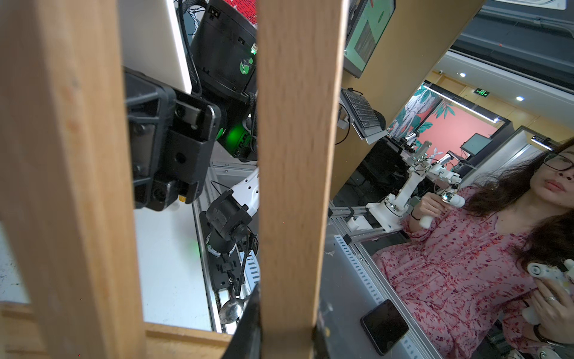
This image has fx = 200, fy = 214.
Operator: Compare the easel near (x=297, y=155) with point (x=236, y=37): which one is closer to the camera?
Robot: The easel near (x=297, y=155)
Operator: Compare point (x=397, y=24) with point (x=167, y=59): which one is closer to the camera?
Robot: Point (x=167, y=59)
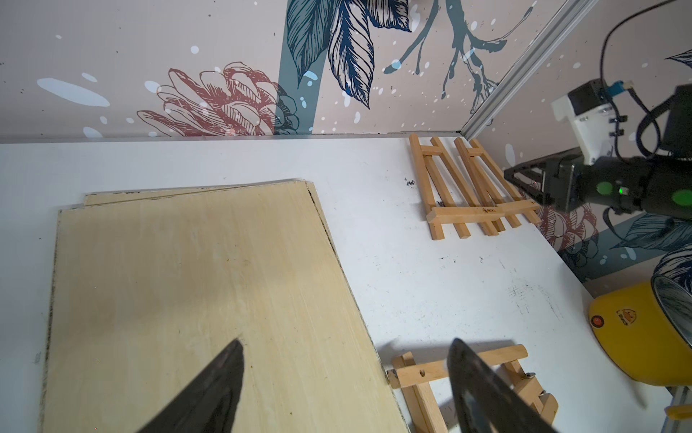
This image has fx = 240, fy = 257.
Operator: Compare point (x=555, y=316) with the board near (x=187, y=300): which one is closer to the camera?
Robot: The board near (x=187, y=300)
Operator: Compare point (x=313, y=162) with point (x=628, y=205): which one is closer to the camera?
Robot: Point (x=628, y=205)
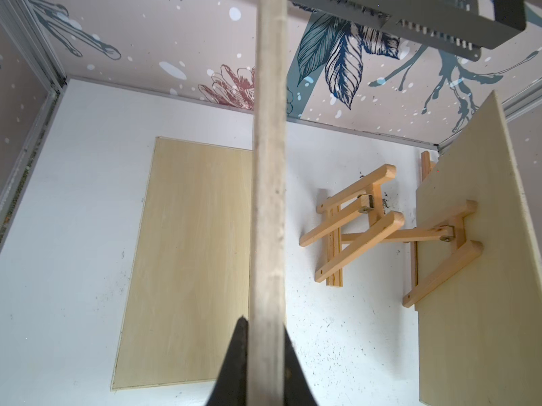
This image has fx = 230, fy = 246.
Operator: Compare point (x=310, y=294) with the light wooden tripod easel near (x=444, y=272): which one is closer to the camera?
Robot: The light wooden tripod easel near (x=444, y=272)
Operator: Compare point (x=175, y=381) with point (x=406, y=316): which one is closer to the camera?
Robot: Point (x=175, y=381)
